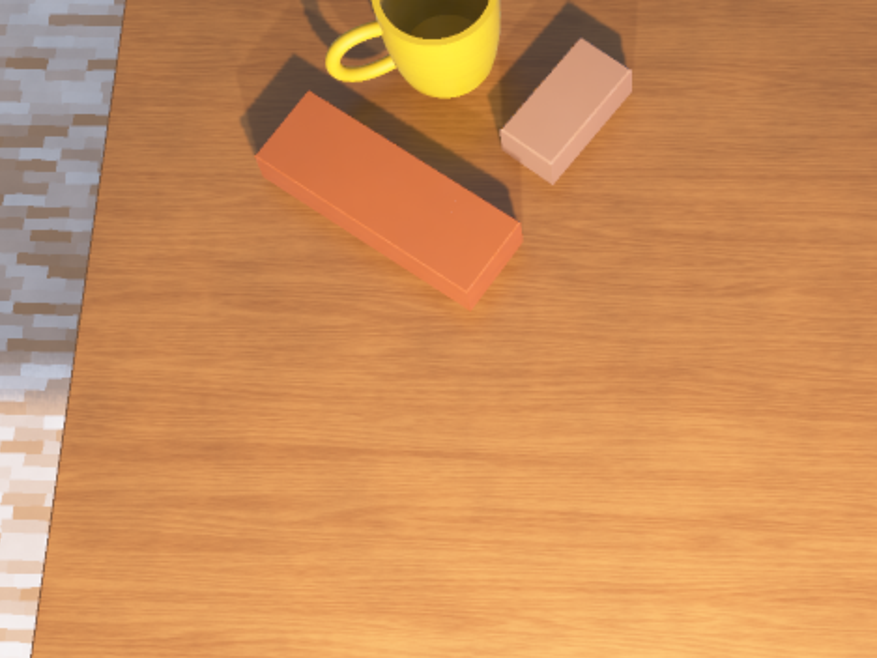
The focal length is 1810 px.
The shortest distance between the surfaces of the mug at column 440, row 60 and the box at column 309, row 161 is 0.6 in.
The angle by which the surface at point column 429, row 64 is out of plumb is 2°.
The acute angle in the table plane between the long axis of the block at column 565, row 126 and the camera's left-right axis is 51°.
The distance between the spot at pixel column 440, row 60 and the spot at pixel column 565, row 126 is 3.5 in.
